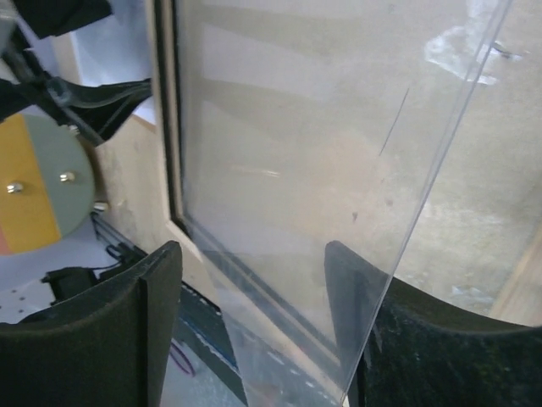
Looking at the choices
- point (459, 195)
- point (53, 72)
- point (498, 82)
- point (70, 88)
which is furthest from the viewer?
point (53, 72)

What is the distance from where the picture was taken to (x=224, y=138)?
30.9cm

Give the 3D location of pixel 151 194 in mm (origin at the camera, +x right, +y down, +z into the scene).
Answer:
(-162, -12, 489)

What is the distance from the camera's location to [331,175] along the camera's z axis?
0.748ft

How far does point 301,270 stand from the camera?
0.281 meters

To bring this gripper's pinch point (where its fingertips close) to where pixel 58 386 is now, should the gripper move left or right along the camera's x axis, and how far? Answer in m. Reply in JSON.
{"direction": "left", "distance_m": 0.027}

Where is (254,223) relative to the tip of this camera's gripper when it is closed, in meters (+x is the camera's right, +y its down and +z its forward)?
(-0.007, -0.001, 0.164)

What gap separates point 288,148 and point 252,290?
0.511ft

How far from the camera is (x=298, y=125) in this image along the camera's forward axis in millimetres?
237

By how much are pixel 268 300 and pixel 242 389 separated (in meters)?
0.164

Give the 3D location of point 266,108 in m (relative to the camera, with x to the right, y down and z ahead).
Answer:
(-0.004, -0.066, 0.257)

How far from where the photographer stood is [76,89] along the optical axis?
0.882ft

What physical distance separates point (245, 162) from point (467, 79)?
17.6 centimetres

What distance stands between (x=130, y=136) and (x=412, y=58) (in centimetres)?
40.5

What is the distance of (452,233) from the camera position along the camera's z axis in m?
0.179

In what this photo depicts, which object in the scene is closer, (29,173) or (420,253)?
(420,253)

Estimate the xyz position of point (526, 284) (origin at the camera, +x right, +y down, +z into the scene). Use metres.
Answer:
(0.110, 0.035, 0.160)

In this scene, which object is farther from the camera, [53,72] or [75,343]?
[53,72]

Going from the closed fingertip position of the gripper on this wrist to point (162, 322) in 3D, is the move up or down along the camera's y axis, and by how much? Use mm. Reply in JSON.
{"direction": "down", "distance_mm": 19}

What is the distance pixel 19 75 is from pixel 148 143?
186 millimetres

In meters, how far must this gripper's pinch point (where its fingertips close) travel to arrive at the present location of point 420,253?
0.098

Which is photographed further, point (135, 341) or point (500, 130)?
point (500, 130)

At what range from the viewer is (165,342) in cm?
11.6

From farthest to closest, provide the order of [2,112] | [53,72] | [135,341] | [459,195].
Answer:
1. [53,72]
2. [2,112]
3. [459,195]
4. [135,341]

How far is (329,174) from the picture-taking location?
0.754 feet

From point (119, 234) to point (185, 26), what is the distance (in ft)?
1.604

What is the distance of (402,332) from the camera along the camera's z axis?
2.77 inches
